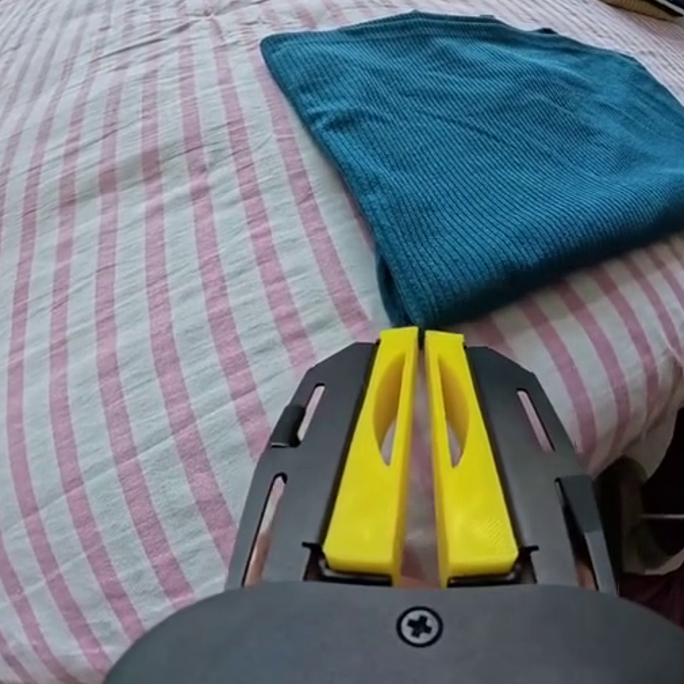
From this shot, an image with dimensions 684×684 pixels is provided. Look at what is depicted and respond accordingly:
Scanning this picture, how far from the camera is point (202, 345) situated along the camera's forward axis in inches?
8.94

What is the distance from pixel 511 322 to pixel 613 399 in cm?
9.7

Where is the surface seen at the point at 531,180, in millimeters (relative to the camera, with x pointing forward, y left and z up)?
(271, -154, 136)

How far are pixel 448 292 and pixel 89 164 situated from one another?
319mm

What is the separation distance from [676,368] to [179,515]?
37.7 centimetres

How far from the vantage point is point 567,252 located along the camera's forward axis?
228 millimetres

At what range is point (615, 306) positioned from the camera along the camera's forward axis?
242mm

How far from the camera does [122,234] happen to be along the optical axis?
25.9 centimetres

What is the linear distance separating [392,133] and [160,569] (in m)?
0.349

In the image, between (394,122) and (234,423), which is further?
(394,122)

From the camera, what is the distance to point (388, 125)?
0.957 ft

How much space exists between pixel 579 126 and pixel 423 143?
0.191 m

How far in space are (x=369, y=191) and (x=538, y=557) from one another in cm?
24.5

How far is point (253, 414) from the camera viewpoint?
0.211 m

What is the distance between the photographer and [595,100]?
33.5 centimetres

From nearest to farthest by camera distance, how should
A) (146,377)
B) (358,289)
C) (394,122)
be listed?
(146,377) < (358,289) < (394,122)

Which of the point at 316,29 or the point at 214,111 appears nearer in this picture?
the point at 214,111

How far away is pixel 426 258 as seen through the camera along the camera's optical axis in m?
0.228

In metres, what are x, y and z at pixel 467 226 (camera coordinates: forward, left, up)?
(0.238, -0.083, 0.079)

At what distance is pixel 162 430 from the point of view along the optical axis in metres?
0.204

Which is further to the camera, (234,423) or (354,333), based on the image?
(354,333)

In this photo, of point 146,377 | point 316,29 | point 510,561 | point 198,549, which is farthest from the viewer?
point 316,29

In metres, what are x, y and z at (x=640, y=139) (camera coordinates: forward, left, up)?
(0.318, -0.344, 0.244)
